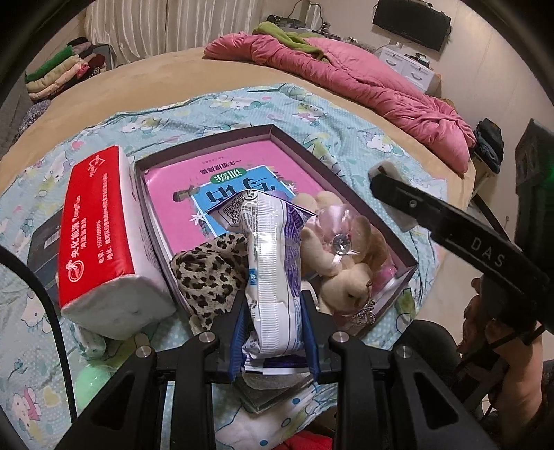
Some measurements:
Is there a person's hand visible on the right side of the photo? Yes, a hand can be seen on the right side.
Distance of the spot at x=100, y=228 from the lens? ~4.4 inches
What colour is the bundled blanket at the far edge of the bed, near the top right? The bundled blanket is pink.
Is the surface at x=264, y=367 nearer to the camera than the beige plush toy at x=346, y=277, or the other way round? The surface at x=264, y=367
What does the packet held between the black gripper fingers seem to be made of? Thin, shiny plastic
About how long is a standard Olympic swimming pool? 50 metres
